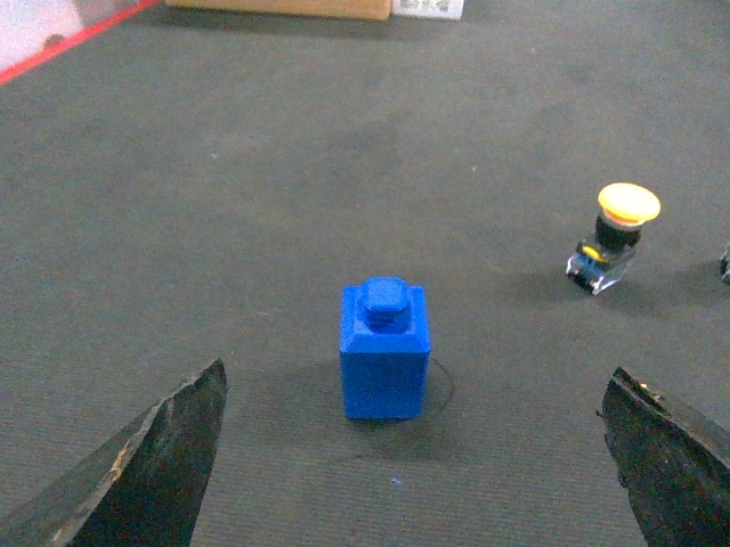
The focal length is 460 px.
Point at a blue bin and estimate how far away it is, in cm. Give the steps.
Location: (383, 327)
Edges: (340, 348), (429, 348)
Span in the image = 429 - 340 = 89 px
True span ≈ 4.4 cm
Depth = focal length × true span / span in the image = 460 × 4.4 / 89 = 22.7 cm
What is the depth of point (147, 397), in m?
0.281
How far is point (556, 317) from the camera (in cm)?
33.5
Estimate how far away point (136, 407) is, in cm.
27.6
